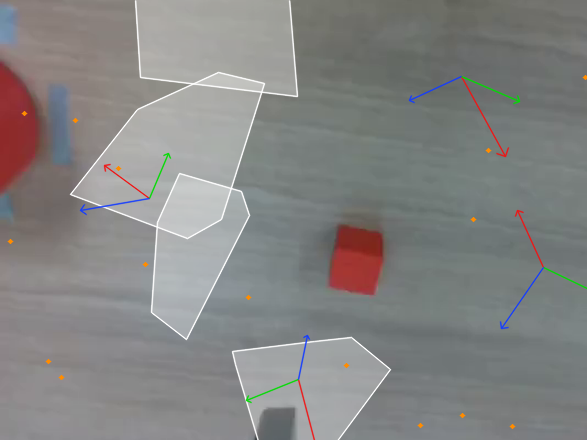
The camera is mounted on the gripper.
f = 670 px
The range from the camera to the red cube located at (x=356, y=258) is 339 millimetres.
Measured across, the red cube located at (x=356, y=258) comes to 26 millimetres.
